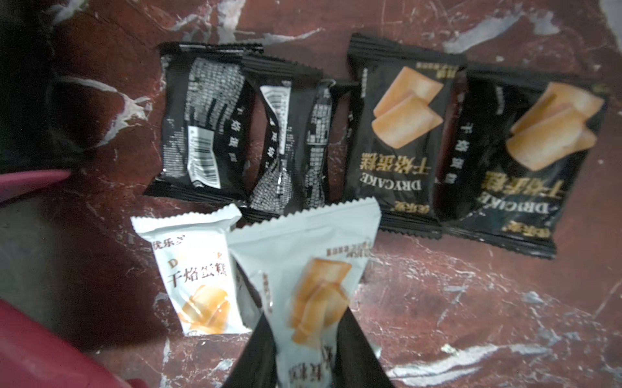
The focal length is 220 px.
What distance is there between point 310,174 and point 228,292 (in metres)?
0.075

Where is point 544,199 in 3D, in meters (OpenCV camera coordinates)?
(0.101, 0.004, 0.092)

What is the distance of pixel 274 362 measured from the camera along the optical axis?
0.238ft

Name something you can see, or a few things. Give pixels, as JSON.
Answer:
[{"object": "held white packet", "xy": [302, 242]}]

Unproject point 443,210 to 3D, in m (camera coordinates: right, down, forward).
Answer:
(0.069, 0.009, 0.110)

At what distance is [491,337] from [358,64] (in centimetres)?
16.6

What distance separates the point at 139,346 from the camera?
0.532 feet

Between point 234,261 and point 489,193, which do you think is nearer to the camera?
point 489,193

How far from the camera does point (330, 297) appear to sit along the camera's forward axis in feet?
0.244

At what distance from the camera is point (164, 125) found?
94 mm

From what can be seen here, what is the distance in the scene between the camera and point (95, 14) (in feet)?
0.399

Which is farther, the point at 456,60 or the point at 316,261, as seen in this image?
the point at 456,60

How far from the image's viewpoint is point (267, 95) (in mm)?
95

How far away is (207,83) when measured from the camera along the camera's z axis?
95 millimetres

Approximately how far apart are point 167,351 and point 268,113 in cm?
17.6

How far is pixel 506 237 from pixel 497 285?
4.0cm

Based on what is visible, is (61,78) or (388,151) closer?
(388,151)

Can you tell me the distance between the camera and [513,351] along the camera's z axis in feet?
0.431
